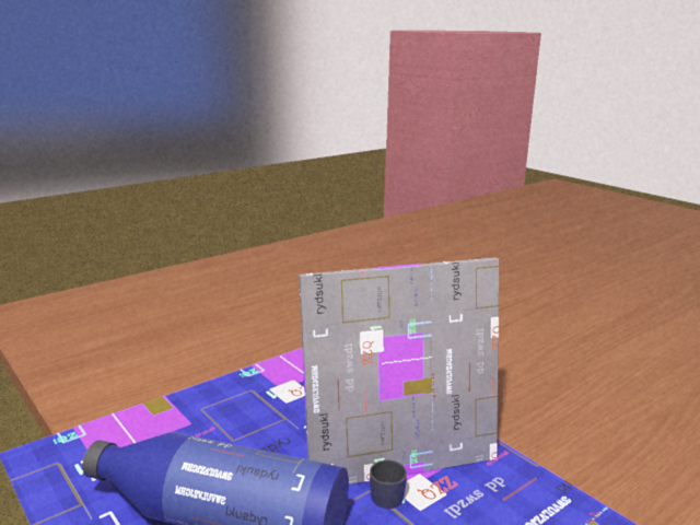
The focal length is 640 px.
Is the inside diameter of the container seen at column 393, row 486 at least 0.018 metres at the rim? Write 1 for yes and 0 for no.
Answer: 1
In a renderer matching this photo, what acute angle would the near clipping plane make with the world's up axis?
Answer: 21°
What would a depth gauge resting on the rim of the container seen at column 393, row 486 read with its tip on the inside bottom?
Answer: 0.020 metres
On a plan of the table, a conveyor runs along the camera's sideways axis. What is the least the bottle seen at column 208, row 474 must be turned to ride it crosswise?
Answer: 74°
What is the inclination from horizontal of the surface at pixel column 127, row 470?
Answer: 59°
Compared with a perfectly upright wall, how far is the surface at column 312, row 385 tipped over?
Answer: 10°
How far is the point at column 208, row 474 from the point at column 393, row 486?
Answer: 0.146 metres
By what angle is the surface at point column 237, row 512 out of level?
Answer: 71°
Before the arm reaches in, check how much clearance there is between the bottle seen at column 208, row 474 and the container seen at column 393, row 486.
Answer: 0.025 metres
